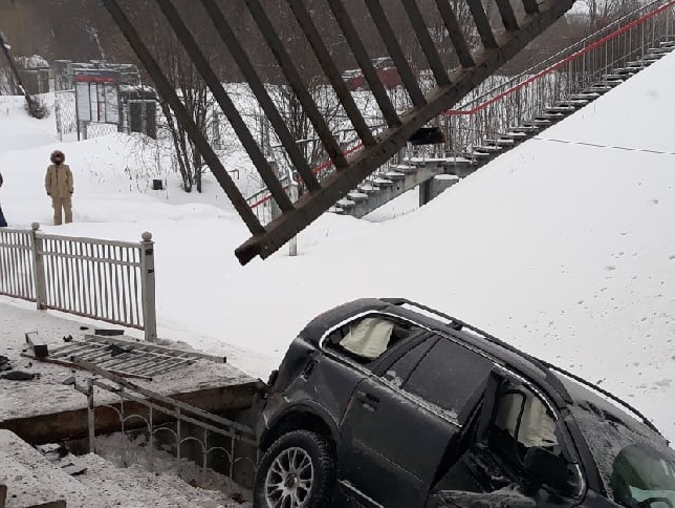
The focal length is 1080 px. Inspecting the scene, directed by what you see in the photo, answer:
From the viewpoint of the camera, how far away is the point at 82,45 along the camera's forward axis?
47.9m

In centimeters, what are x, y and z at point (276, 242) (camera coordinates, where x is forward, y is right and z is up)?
(481, -26, 5)

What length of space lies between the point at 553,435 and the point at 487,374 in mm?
745

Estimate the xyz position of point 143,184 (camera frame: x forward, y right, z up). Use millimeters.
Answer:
(32162, -5560, 1973)

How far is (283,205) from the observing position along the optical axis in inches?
190

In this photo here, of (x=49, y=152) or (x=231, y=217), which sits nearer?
(x=231, y=217)

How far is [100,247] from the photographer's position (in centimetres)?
1369

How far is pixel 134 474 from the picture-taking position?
937 centimetres

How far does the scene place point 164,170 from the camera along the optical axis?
112ft

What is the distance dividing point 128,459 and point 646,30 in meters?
21.0

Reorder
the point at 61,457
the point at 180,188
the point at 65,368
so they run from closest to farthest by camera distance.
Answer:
the point at 61,457
the point at 65,368
the point at 180,188

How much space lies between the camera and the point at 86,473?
8.88m

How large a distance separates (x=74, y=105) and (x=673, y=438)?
126ft

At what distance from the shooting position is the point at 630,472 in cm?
686

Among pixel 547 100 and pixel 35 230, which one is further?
pixel 547 100

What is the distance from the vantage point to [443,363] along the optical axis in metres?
7.83

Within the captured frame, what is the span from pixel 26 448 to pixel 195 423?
1.91 meters

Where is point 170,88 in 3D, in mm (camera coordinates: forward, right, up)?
(4591, -678, 671)

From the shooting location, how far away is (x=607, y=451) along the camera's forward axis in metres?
6.89

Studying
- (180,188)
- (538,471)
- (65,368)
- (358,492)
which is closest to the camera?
(538,471)

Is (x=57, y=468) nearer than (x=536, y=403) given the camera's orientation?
No

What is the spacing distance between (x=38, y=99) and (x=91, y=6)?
44.1ft

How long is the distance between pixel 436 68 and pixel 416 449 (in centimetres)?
332
